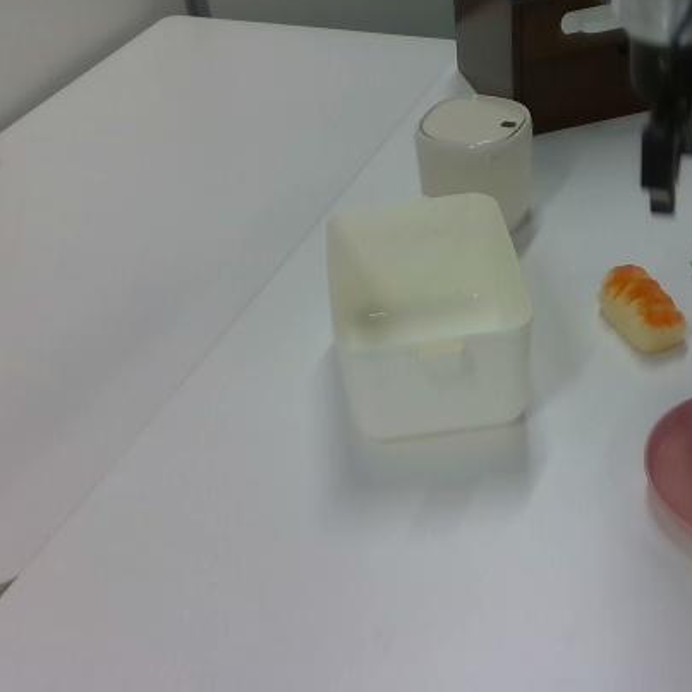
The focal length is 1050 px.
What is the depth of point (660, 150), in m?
0.842
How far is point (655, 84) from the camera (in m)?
0.841
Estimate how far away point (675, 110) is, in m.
0.850
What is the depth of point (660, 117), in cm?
85.9
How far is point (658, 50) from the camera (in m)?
0.836
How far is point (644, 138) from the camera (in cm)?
84.5
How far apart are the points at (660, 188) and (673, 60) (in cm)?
10.6
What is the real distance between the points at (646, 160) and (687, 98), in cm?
5.9
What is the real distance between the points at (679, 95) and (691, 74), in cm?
2.0
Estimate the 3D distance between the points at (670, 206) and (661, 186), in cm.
4.1
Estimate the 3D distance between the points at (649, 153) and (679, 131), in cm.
3.7
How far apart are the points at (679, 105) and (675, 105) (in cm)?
0.3
